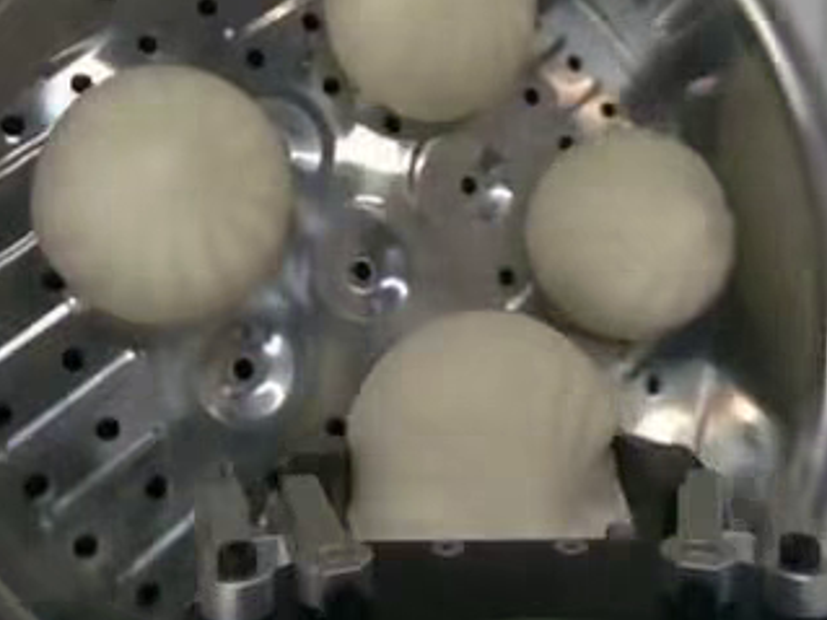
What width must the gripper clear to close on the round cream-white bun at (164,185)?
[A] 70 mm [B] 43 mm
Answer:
[A]
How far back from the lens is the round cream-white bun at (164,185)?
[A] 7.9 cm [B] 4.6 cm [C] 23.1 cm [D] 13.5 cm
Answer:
[C]
